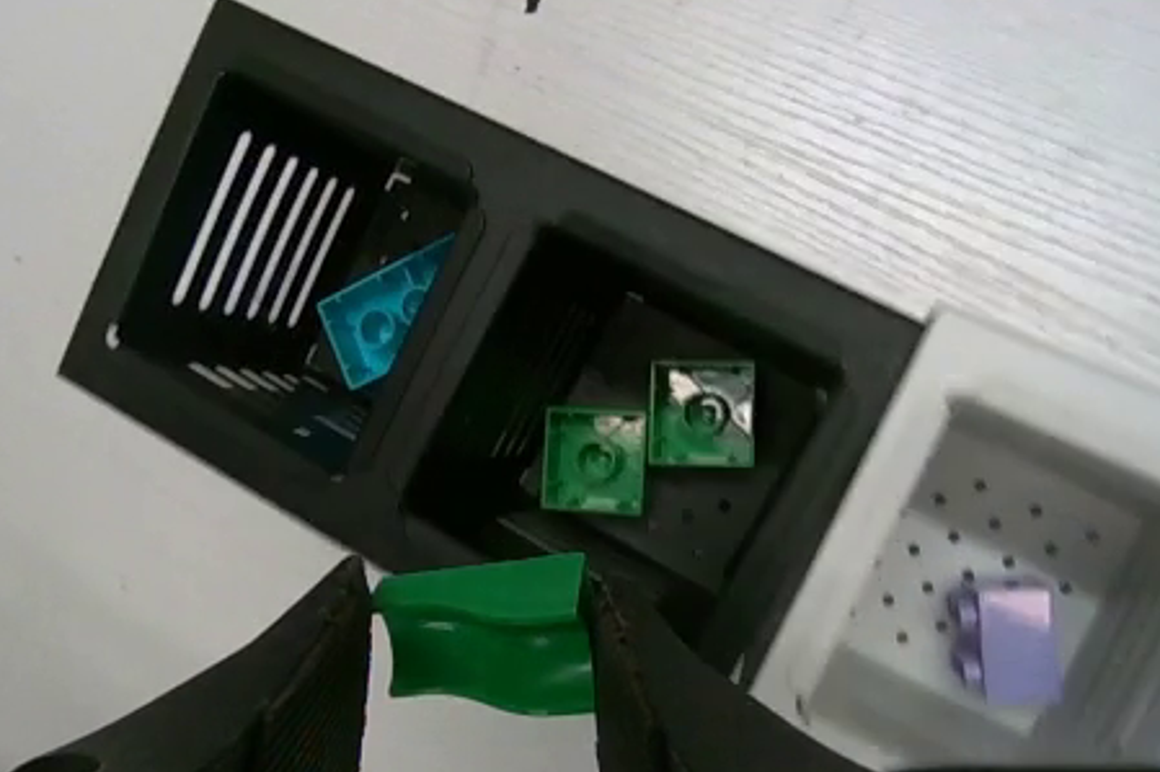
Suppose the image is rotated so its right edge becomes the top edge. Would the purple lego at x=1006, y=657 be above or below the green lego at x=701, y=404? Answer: above
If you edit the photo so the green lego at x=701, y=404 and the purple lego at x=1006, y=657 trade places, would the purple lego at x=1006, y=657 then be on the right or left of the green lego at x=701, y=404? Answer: left
